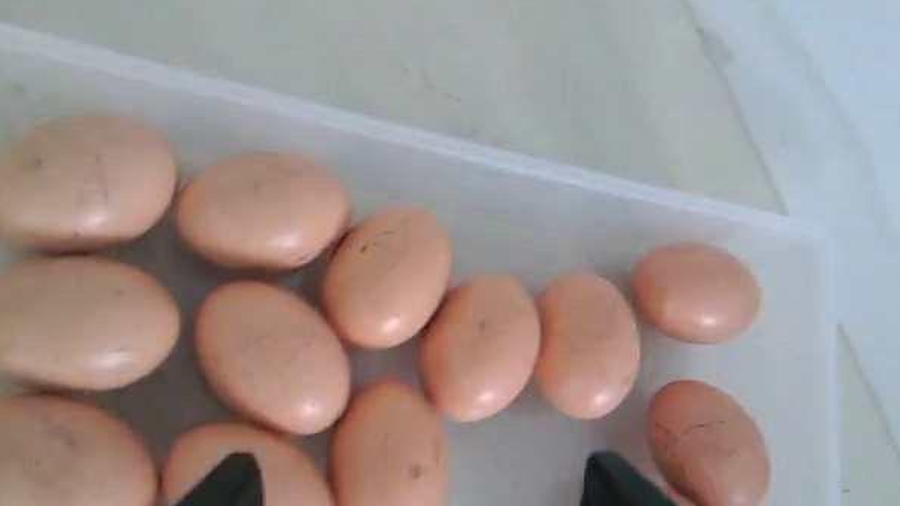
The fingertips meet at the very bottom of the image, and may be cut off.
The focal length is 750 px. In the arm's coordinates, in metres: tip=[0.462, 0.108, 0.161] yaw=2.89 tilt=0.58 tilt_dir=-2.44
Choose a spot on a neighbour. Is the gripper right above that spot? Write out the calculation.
Neighbour: at (292, 490)
Where the gripper would land: (289, 443)
Offset right in the picture ≈ 0.001 m
Offset up in the picture ≈ -0.013 m
Picture right, in the arm's axes = (cos(yaw), sin(yaw)) = (cos(2.89), sin(2.89)) = (-0.969, 0.249)
Picture up, in the arm's axes = (-sin(yaw), cos(yaw)) = (-0.249, -0.969)
Move = offset right × picture right + offset up × picture up = 0.001 × (-0.969, 0.249) + (-0.013) × (-0.249, -0.969) = (0.002, 0.013) m
New position = tip + move = (0.462, 0.108) + (0.002, 0.013) = (0.464, 0.121) m
Distance to move = √(0.002² + 0.013²) = 0.013 m
Lined up (within 0.02 m)? 0.013 < 0.02, so yes
